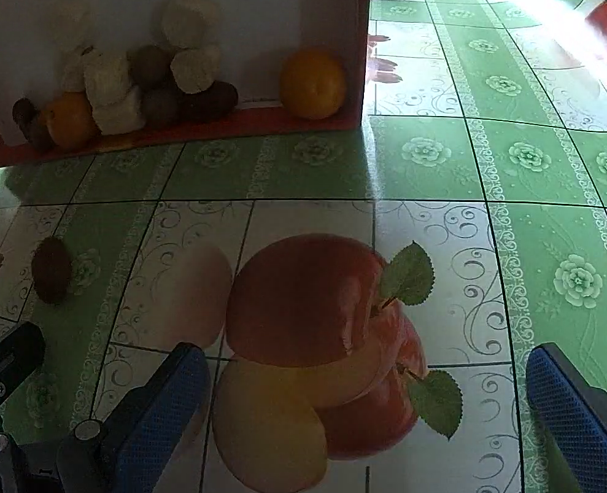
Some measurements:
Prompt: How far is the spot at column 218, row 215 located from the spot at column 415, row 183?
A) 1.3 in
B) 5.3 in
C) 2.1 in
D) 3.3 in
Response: D)

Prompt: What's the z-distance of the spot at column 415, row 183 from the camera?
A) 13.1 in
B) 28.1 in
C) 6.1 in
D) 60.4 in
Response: C)

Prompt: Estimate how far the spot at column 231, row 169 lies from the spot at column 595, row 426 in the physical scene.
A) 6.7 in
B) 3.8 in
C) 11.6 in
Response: A)

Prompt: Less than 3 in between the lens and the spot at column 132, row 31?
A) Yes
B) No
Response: B)

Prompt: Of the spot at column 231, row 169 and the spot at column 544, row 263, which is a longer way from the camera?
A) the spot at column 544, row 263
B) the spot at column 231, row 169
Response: B)

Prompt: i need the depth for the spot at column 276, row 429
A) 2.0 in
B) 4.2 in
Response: B)

